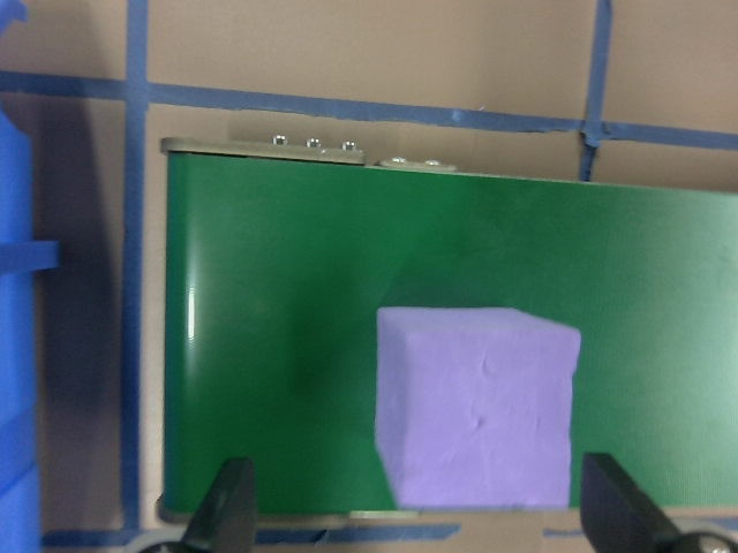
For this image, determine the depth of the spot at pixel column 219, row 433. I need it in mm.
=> The spot at pixel column 219, row 433 lies at roughly 219 millimeters from the camera.
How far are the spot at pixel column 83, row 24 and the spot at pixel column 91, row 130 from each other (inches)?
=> The spot at pixel column 91, row 130 lies at a distance from the spot at pixel column 83, row 24 of about 2.0 inches.
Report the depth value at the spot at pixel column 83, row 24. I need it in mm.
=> The estimated depth of the spot at pixel column 83, row 24 from the camera is 261 millimeters.
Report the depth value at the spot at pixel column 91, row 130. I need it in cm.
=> Measured from the camera, the spot at pixel column 91, row 130 is 26.7 centimeters away.
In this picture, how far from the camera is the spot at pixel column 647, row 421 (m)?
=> In camera coordinates, the spot at pixel column 647, row 421 has a depth of 0.244 meters.
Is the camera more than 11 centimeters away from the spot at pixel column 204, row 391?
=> yes
